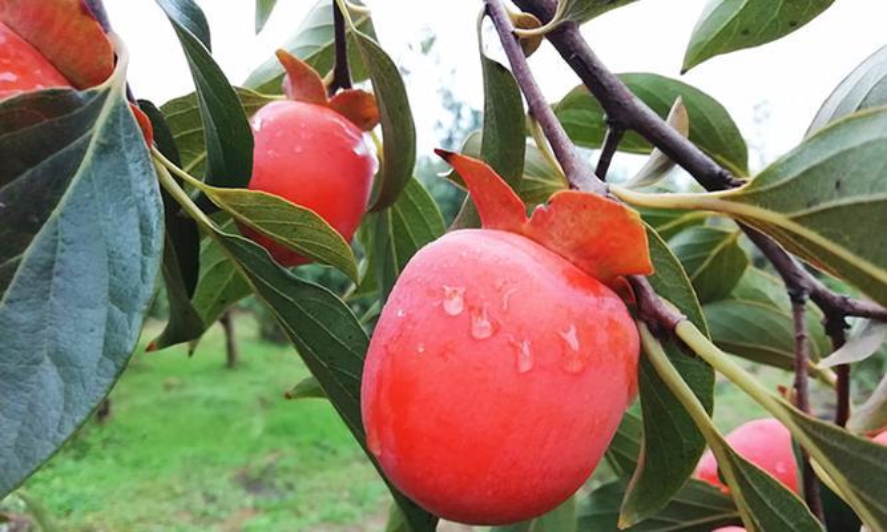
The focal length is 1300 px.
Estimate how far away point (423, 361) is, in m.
0.269
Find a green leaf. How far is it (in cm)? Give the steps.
Position in the image: (662, 407)
Endpoints: (654, 514), (668, 248)
Apparent span = √((668 - 654)² + (514 - 248)²) = 266 px
True span ≈ 6.6 cm
Distance from the camera = focal length × true span / apparent span = 1300 × 6.6 / 266 = 32.3 cm
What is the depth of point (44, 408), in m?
0.252
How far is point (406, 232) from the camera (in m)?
0.442
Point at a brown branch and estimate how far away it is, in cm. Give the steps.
Position in the image: (608, 150)
Endpoints: (599, 178), (617, 125)
Apparent span = √((617 - 599)² + (178 - 125)²) = 56 px
True span ≈ 1.6 cm
Distance from the camera = focal length × true span / apparent span = 1300 × 1.6 / 56 = 37.1 cm
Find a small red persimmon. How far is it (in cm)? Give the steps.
Position in the image: (495, 378)
Endpoints: (450, 519), (537, 245)
Apparent span = √((537 - 450)² + (519 - 245)²) = 287 px
True span ≈ 6.0 cm
Distance from the camera = focal length × true span / apparent span = 1300 × 6.0 / 287 = 27.2 cm
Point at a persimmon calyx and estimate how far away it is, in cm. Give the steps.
Position in the image: (563, 224)
Endpoints: (435, 152), (650, 261)
Apparent span = √((650 - 435)² + (261 - 152)²) = 241 px
True span ≈ 5.3 cm
Distance from the camera = focal length × true span / apparent span = 1300 × 5.3 / 241 = 28.6 cm
